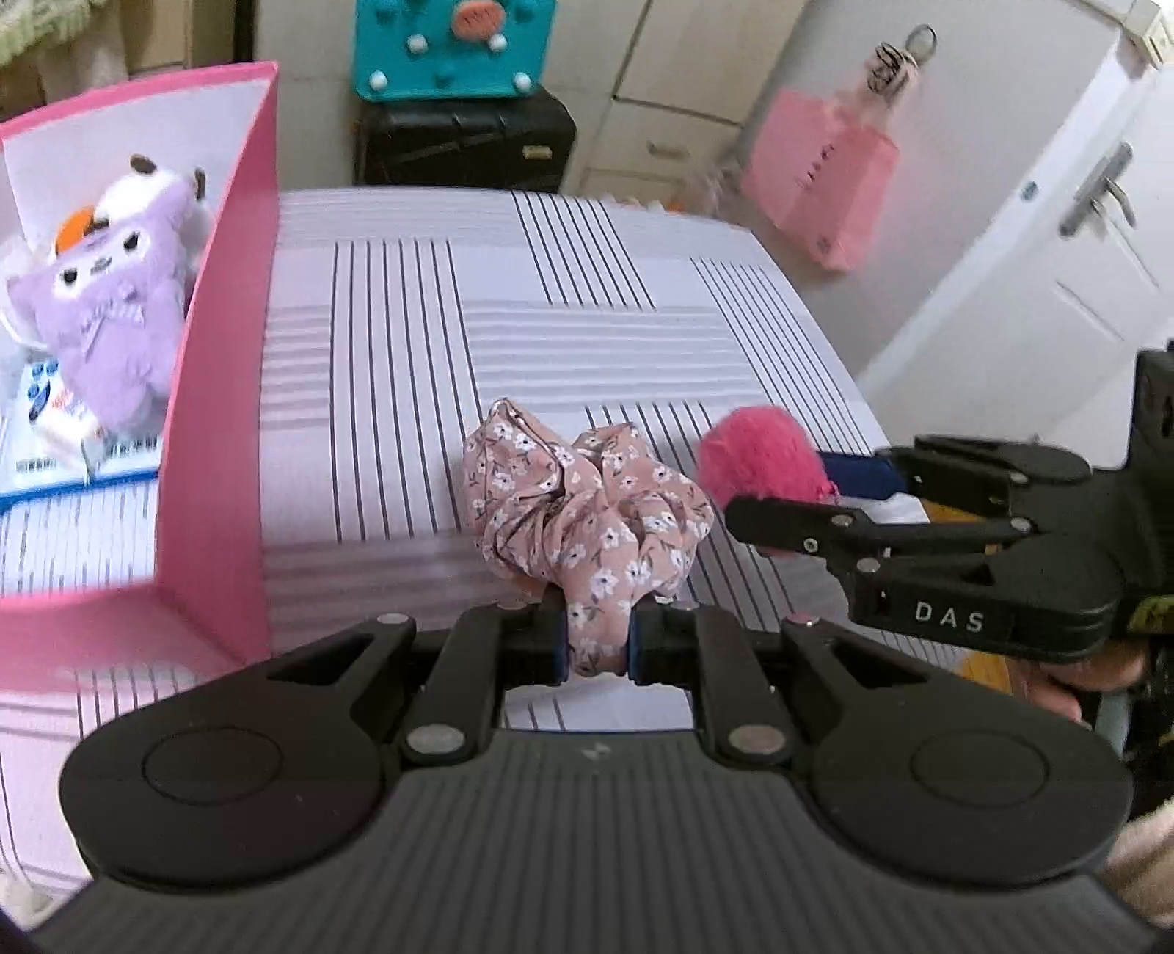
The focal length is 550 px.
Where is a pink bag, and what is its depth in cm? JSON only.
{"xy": [822, 184], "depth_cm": 81.2}
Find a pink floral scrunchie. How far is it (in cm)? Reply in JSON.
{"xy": [580, 514], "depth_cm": 13.3}
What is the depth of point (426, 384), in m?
0.25
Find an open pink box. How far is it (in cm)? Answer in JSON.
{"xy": [221, 382], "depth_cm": 14.1}
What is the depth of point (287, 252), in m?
0.27
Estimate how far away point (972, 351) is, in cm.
85.6
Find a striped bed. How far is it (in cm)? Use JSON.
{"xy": [456, 309], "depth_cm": 28.6}
